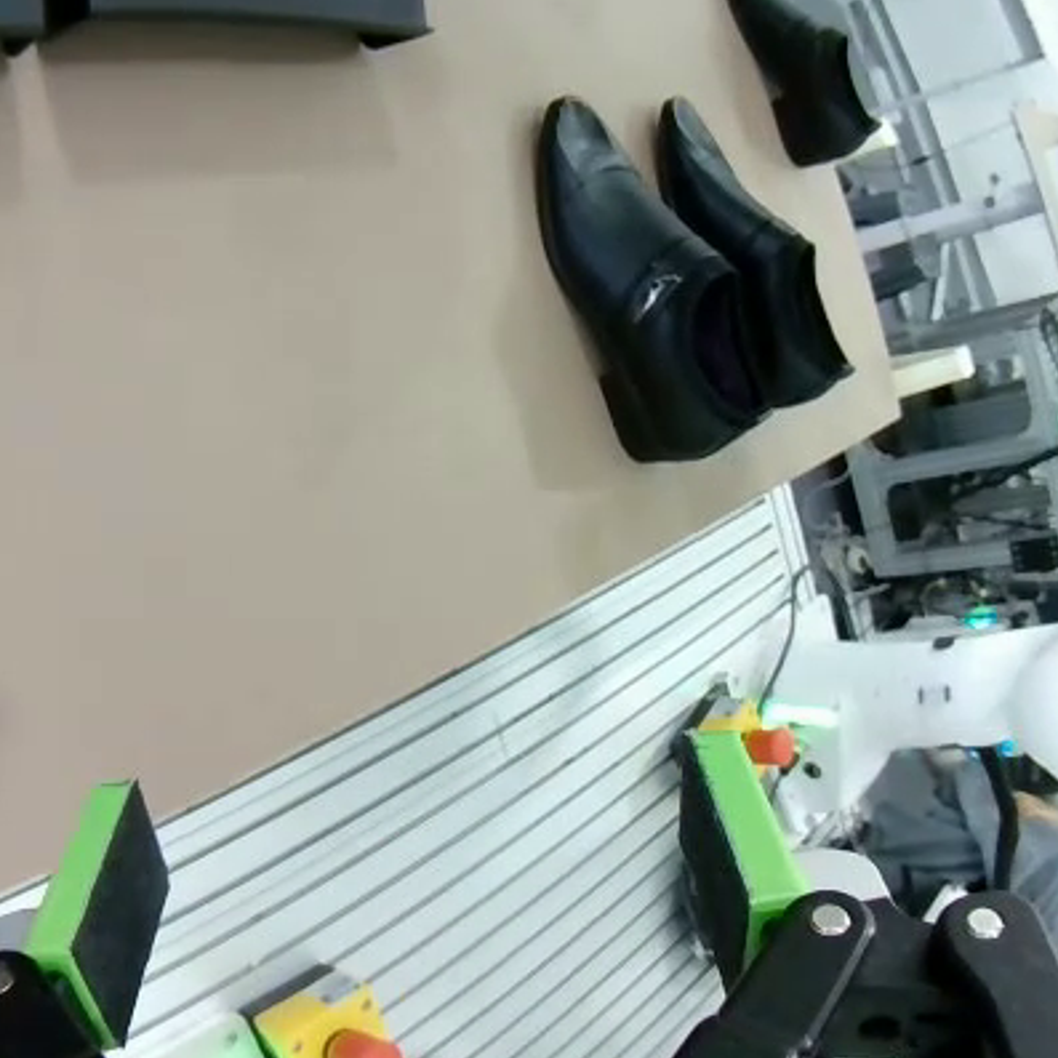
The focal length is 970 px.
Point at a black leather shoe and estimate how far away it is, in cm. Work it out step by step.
Pixel: (651, 291)
Edge pixels: (568, 303), (707, 247)
Size in pixels = √((707 − 568)² + (303 − 247)²) = 150 px
True size ≈ 10.4 cm
Depth = focal length × true size ÷ size in pixels = 970 × 10.4 ÷ 150 = 67.3 cm
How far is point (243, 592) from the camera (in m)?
0.480
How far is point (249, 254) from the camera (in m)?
0.504
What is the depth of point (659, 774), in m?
0.872
